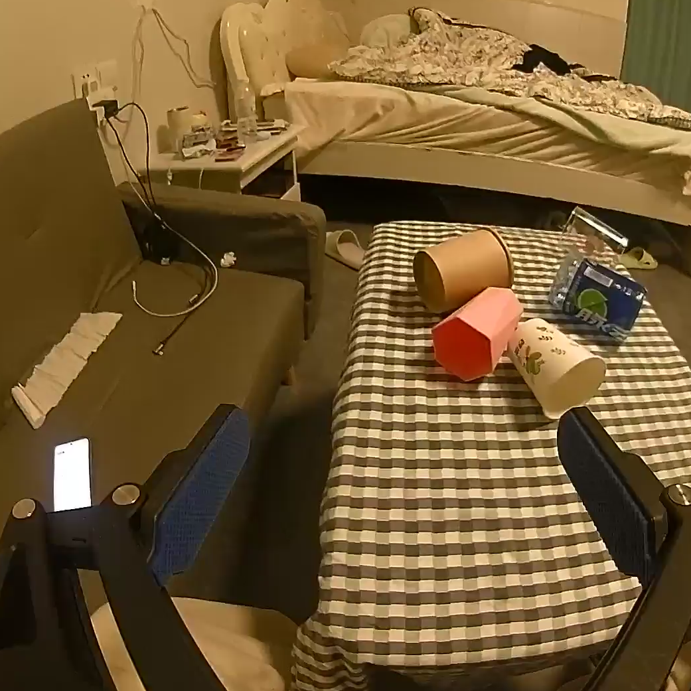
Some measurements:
Q1. With the gripper at the image centre, which of its sides is more likely to bump the pink hexagonal cup at pixel (470, 338), left or right?
A1. right

Q2. After turning the image a quarter turn counterclockwise, would the pink hexagonal cup at pixel (470, 338) sit above or below the phone at pixel (69, 467)?
A2. above

Q3. Suppose a toss meant for the brown paper cup at pixel (452, 269) hit the phone at pixel (69, 467) instead. Did it go wide to the left or right of the target, as seen by the camera?
A3. left

